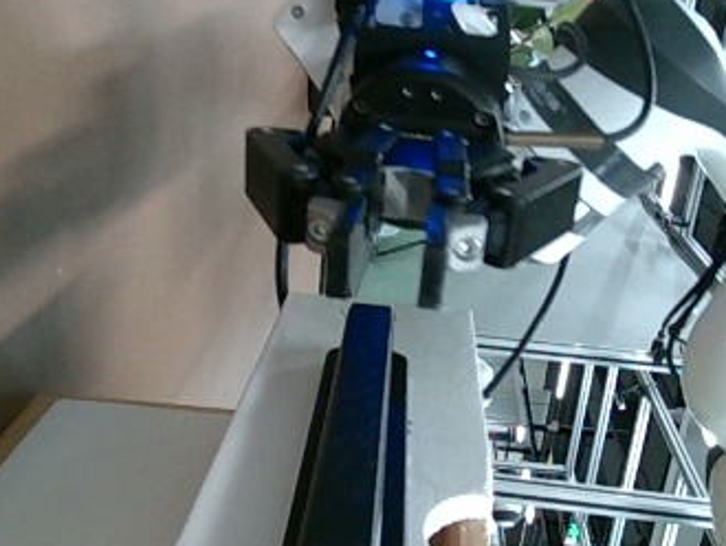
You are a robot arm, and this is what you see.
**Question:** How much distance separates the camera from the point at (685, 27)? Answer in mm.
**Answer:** Depth: 509 mm.

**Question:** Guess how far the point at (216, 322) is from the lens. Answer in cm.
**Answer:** Its depth is about 76.9 cm.

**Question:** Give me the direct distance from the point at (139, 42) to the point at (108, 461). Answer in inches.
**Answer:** Estimated: 9.8 in.

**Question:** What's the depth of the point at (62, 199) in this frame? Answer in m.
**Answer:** Maybe 0.418 m.

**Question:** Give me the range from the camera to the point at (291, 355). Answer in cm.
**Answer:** About 26.1 cm from the camera.

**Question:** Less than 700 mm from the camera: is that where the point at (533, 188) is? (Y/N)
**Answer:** Y

